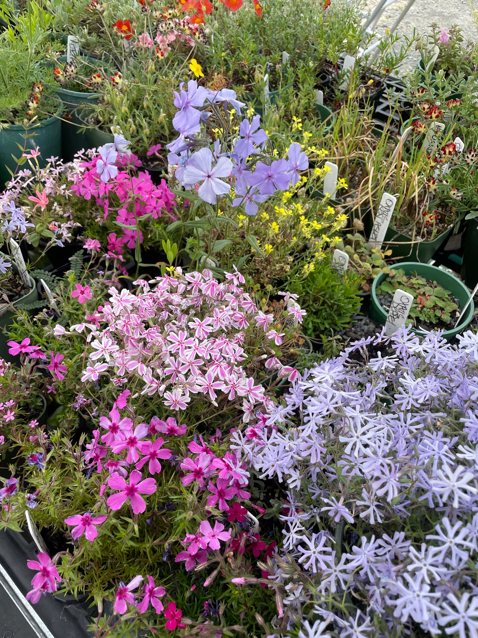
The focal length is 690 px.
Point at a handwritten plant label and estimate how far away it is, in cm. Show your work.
Pixel: (382, 220)
Opposite edges: (373, 247), (389, 193)
Size in pixels = sqrt((389 - 373)**2 + (247 - 193)**2) = 56 px
True size ~ 7.2 cm
Distance from the camera = focal length * true size / size in pixels = 690 * 7.2 / 56 = 88.7 cm
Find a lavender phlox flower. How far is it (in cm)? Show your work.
Pixel: (208, 174)
Opposite edges: (195, 152), (219, 194)
Size in pixels = sqrt((219 - 195)**2 + (194 - 152)**2) = 48 px
True size ~ 4.2 cm
Distance from the camera = focal length * true size / size in pixels = 690 * 4.2 / 48 = 60.4 cm
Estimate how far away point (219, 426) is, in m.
0.66
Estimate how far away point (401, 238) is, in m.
0.94
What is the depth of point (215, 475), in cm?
58.1
